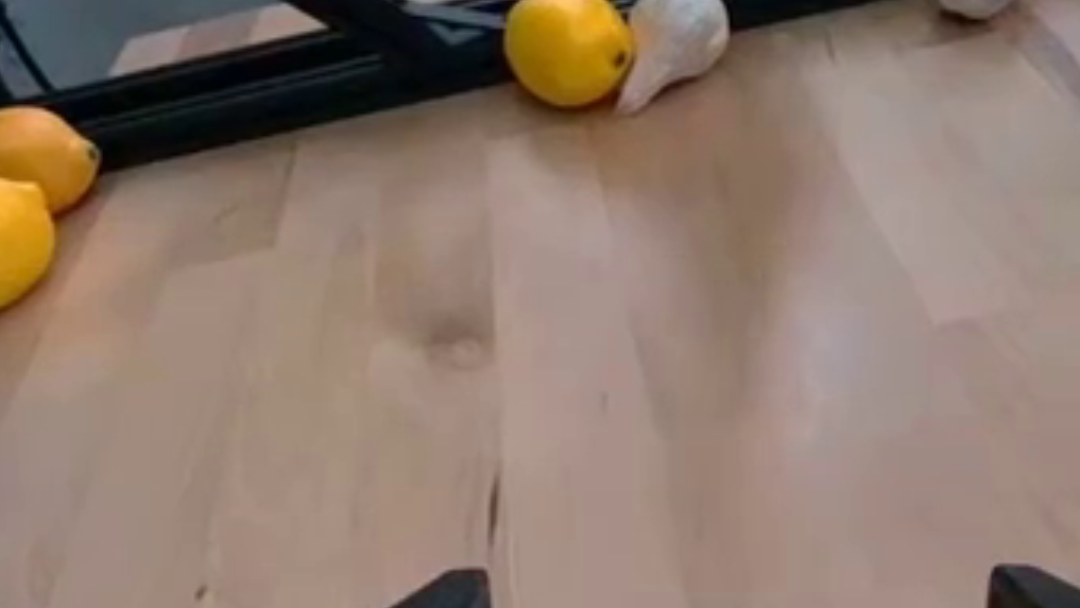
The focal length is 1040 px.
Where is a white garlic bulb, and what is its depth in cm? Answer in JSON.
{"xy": [680, 11], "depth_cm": 45.2}
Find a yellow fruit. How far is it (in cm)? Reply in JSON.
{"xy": [565, 27], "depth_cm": 45.2}
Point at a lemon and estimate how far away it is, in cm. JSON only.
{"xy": [14, 144], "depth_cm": 45.4}
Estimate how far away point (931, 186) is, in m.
0.381
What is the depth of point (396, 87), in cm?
50.3
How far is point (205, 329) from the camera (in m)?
0.394
